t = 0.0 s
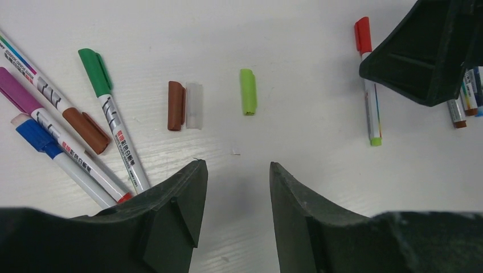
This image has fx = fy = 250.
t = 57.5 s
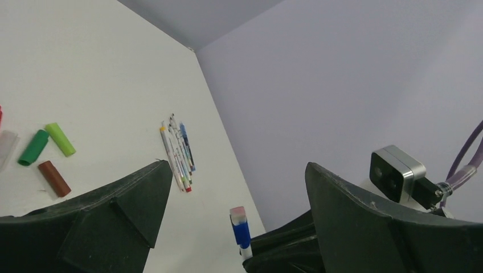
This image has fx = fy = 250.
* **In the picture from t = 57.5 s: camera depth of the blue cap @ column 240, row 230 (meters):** 0.190
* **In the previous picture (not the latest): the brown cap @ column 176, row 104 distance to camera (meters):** 0.207
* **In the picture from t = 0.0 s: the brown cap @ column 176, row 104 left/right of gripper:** left
